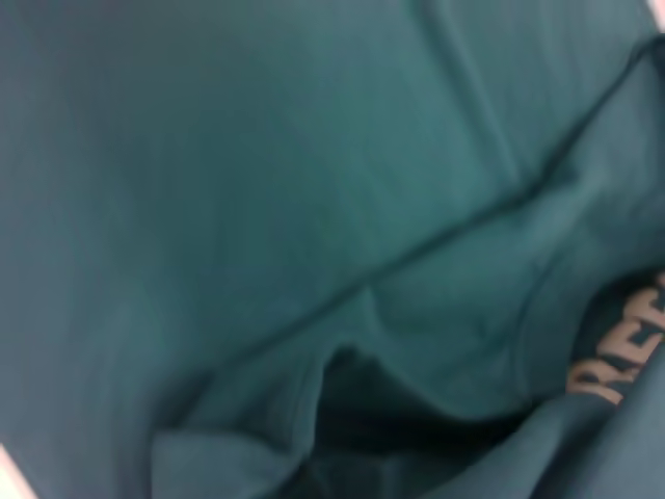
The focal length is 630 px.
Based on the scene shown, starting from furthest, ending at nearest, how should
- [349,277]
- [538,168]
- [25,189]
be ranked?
1. [538,168]
2. [349,277]
3. [25,189]

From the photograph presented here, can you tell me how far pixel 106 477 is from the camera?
225 millimetres

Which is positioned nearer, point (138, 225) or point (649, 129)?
point (138, 225)

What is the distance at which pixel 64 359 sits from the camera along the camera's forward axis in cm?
22.6

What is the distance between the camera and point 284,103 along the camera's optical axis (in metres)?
0.296

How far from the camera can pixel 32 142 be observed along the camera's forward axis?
0.771 ft

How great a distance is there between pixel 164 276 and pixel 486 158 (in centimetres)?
19.4

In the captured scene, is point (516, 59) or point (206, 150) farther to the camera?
point (516, 59)

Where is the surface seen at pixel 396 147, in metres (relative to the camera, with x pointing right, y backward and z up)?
(0.036, -0.325, 0.054)

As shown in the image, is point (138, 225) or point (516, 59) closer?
point (138, 225)

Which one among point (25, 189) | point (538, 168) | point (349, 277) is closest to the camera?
point (25, 189)

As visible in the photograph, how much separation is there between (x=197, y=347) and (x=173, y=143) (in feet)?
0.278

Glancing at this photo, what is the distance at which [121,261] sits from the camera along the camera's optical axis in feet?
0.797

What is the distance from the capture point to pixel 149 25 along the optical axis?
0.886 feet

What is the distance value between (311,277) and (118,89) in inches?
4.42

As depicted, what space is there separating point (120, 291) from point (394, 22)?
0.208m

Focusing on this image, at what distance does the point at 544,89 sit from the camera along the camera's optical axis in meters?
0.397

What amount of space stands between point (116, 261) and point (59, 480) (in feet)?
0.259

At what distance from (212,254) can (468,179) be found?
15.4cm

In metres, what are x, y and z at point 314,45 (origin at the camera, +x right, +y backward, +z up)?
(-0.006, -0.312, 0.102)

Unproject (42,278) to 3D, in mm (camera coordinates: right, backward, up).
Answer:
(-101, -227, -9)

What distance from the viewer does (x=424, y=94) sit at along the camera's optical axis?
34.3cm

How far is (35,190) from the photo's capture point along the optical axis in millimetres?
232
